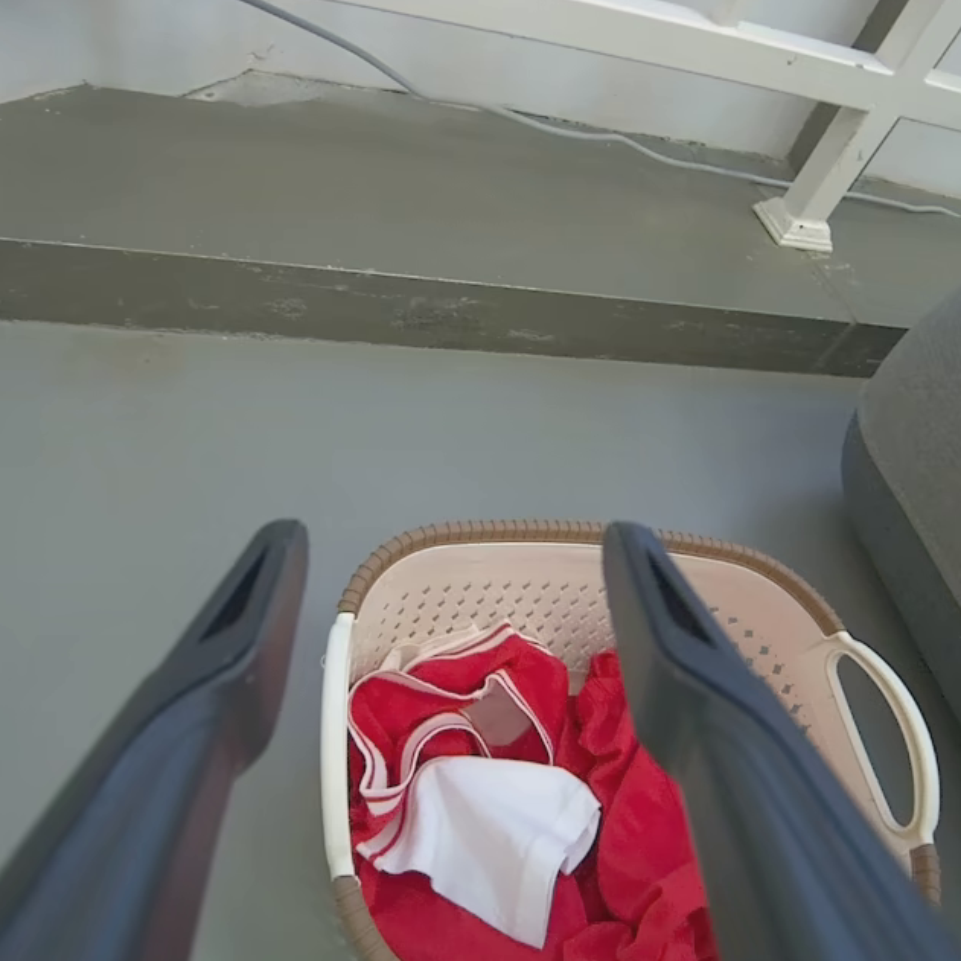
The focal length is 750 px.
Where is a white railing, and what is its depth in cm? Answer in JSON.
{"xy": [887, 84], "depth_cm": 67.4}
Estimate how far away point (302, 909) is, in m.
0.386
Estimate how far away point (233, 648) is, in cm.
8.4
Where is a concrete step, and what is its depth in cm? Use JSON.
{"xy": [270, 206], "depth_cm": 62.7}
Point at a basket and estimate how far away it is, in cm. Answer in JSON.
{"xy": [472, 571], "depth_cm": 40.1}
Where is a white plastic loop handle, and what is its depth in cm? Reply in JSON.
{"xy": [838, 648], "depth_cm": 40.1}
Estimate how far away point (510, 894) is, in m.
0.360
